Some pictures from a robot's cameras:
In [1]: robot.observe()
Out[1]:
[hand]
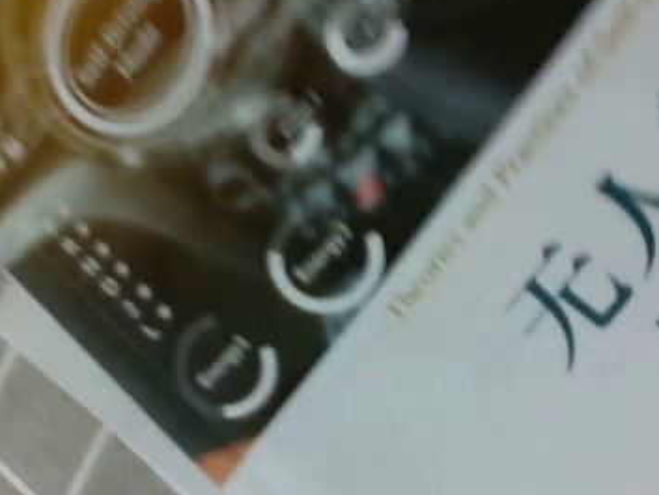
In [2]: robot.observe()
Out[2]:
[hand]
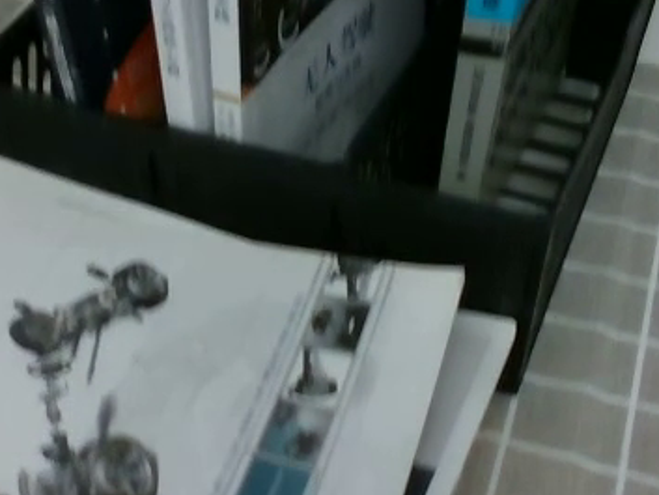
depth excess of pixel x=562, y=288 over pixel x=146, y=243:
3.2 inches.
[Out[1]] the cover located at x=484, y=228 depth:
8.9 inches.
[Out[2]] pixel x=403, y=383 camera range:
15.8 inches.
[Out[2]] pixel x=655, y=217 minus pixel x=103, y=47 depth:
4.2 inches.
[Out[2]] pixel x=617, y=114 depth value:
24.1 inches.
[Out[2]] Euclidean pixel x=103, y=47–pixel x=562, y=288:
9.2 inches.
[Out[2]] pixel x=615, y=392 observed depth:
19.3 inches.
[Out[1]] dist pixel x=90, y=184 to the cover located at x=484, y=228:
4.3 inches.
